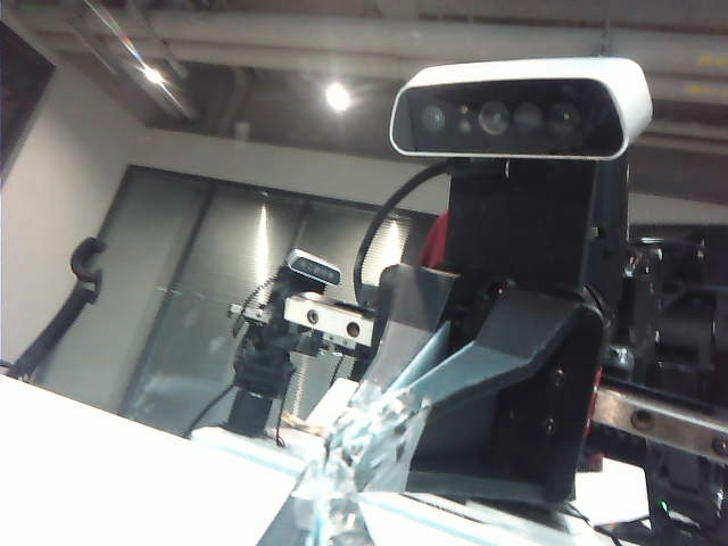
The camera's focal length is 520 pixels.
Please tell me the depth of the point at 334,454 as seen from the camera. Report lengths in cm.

around 10.0 cm

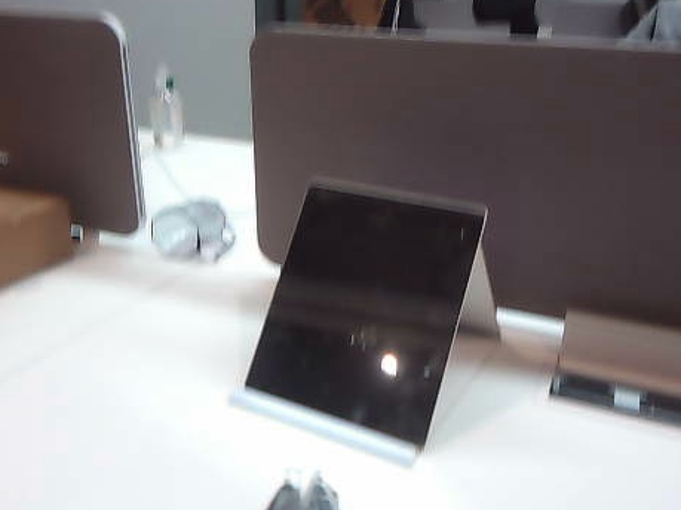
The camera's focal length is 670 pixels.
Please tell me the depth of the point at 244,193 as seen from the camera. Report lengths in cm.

around 133.1 cm

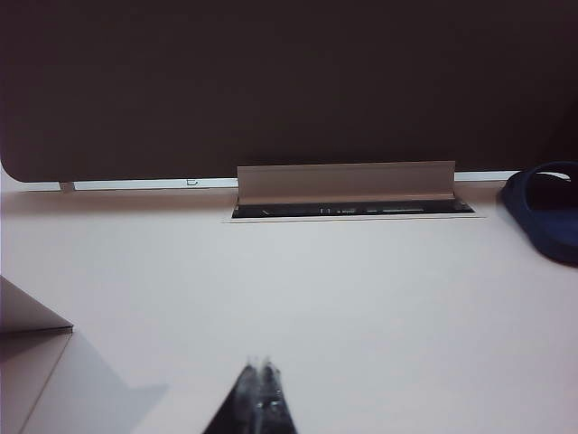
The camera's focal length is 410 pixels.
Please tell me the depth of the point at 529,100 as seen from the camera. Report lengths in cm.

around 66.6 cm

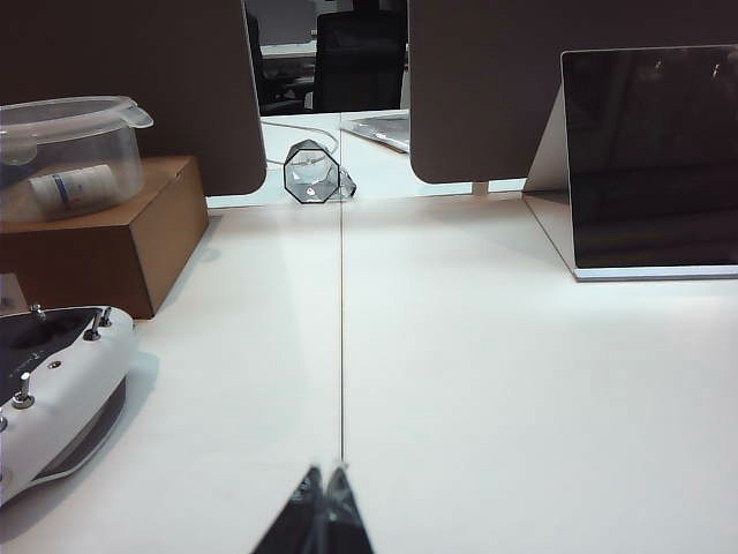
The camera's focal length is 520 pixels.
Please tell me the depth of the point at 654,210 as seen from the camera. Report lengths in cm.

around 52.9 cm

